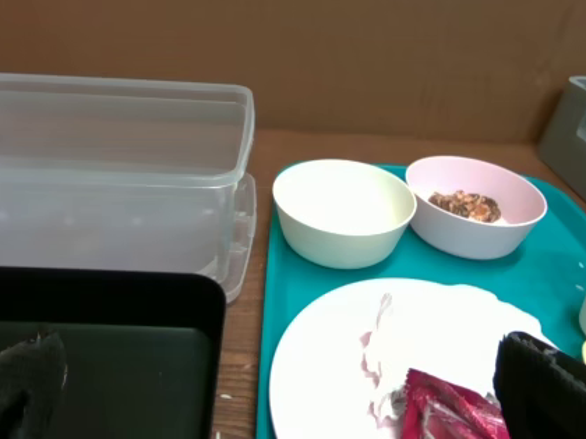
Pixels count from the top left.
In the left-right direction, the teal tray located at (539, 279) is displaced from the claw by 21.2cm right.
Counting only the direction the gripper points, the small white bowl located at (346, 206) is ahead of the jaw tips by 30.7cm.
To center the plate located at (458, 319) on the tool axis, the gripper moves 12.1cm right and 14.3cm down.
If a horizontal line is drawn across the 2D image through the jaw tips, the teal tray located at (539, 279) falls above it.
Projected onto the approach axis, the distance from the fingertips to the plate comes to 16.7cm.
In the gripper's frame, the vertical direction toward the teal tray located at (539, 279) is down.
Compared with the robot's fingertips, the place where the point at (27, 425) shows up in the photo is lower.
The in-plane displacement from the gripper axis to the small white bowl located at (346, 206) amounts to 6.2cm right and 13.1cm down.
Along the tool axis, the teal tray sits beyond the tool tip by 22.9cm.
